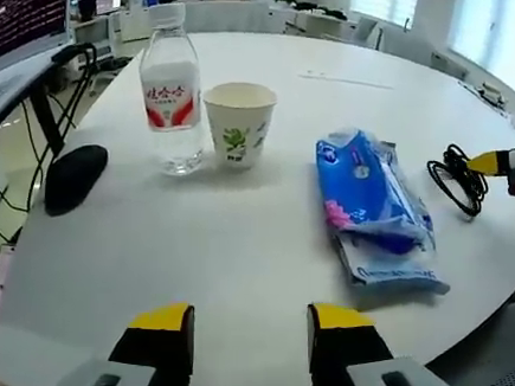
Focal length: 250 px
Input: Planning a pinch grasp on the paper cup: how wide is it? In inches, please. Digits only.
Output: 2.3
